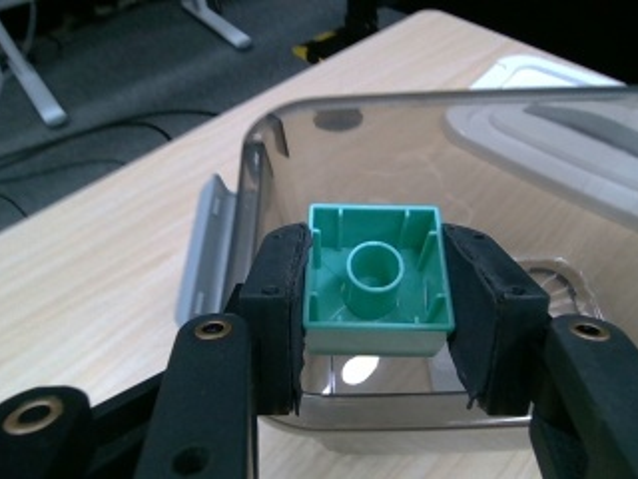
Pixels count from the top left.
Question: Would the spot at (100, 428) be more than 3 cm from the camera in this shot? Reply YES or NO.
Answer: YES

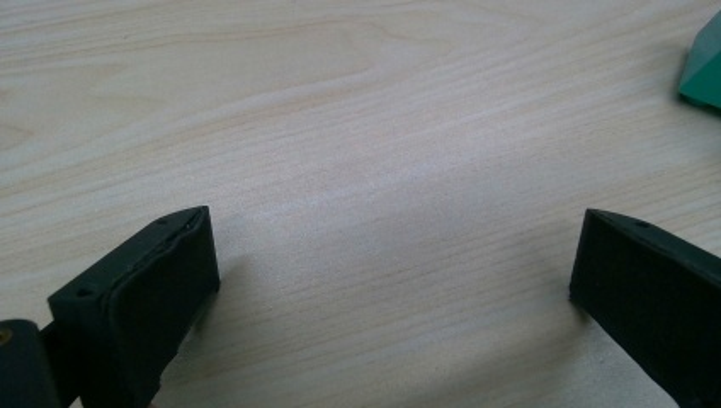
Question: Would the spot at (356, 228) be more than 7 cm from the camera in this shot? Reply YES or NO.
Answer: YES

